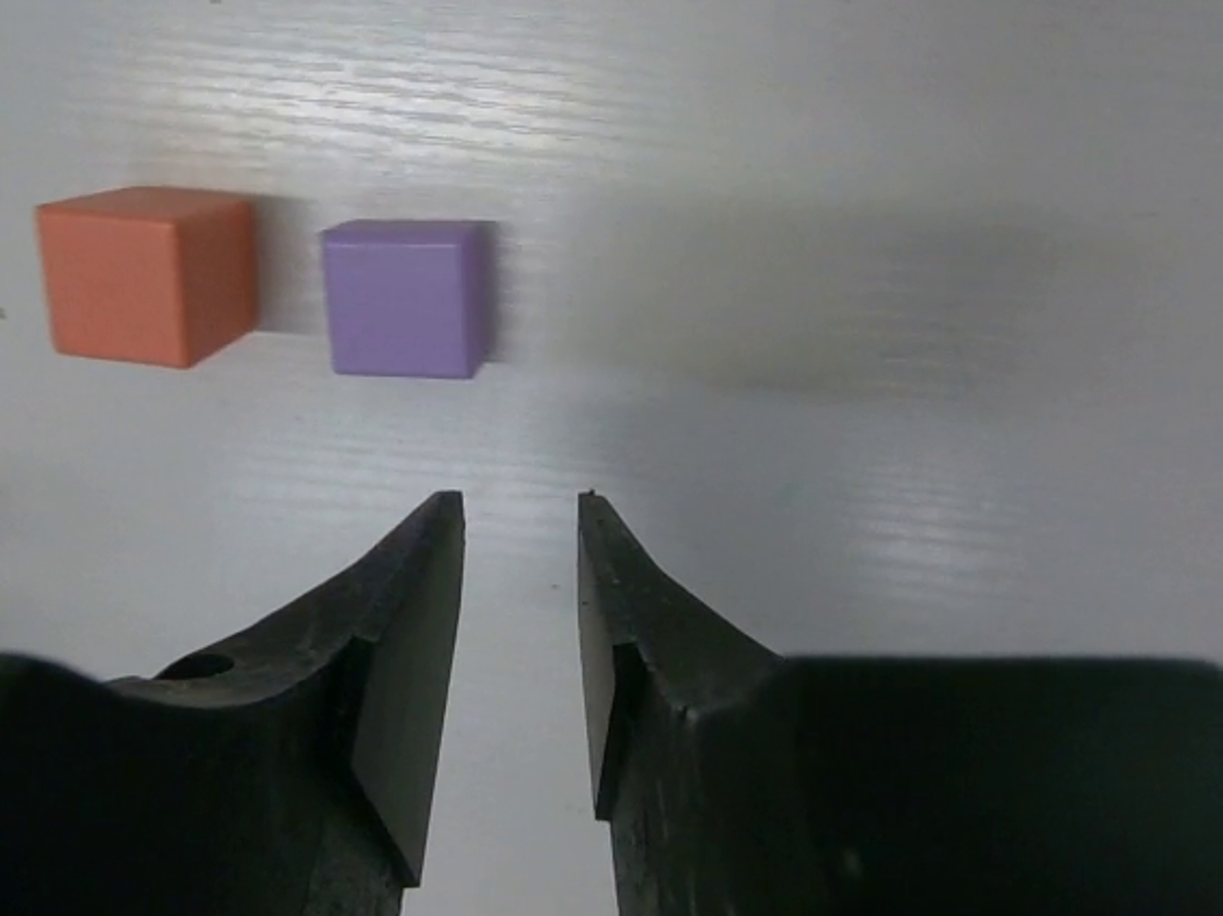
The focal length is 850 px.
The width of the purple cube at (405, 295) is 35 mm.
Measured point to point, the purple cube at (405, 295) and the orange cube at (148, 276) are 48 mm apart.
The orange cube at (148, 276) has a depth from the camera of 158 mm.
